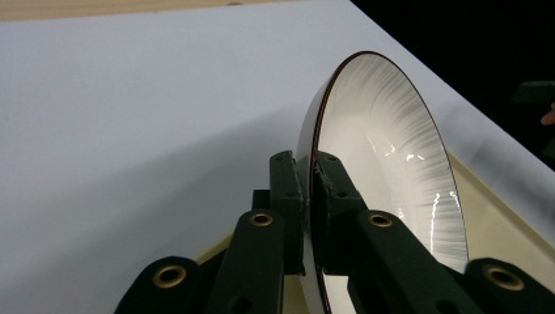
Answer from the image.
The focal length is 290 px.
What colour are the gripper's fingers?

The gripper's fingers are black.

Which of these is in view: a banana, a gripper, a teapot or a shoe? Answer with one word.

Gripper

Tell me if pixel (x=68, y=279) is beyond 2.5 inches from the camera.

Yep.

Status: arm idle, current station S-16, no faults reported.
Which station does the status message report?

The status message reports station S-16.

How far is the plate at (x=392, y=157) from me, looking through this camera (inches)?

8.0 inches.

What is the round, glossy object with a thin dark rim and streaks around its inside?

It is a shallow bowl or plate.

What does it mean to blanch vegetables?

It means boiling them briefly and then cooling them quickly in cold water.

